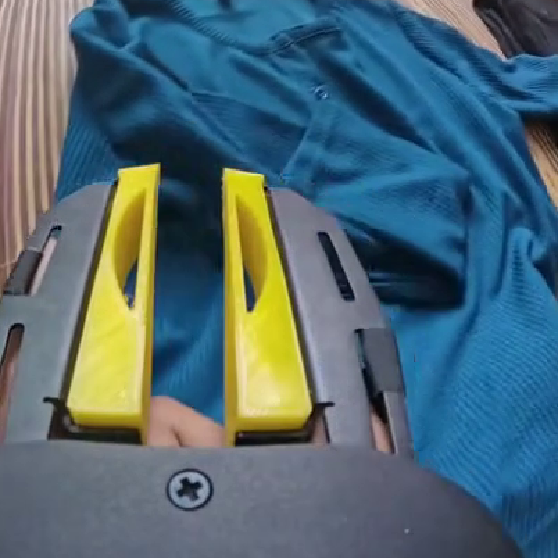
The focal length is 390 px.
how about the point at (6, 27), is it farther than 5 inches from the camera yes
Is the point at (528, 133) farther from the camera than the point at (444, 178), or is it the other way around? the point at (528, 133)
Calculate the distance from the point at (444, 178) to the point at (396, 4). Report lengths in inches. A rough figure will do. 12 inches
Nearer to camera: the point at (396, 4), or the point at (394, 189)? the point at (394, 189)
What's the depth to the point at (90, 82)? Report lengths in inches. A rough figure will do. 10 inches
